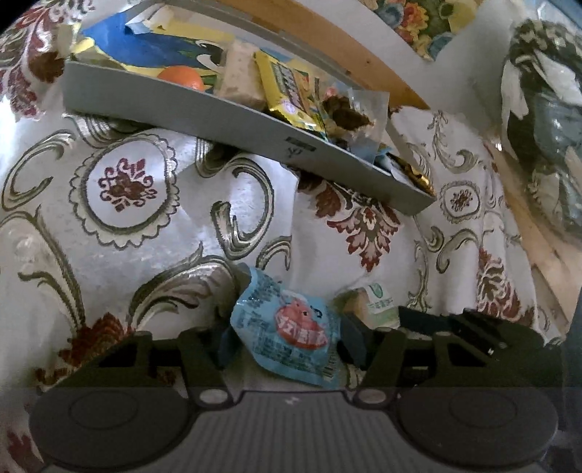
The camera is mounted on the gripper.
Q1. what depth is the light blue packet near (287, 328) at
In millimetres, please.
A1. It's 147mm away.

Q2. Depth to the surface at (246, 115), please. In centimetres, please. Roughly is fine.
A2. 15cm, roughly.

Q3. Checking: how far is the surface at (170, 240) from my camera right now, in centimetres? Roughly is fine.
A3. Depth: 12cm.

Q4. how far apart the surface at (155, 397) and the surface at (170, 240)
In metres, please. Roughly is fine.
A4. They're about 0.08m apart.

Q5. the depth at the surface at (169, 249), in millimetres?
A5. The surface at (169, 249) sits about 120mm away.

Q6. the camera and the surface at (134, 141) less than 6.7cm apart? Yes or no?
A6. No

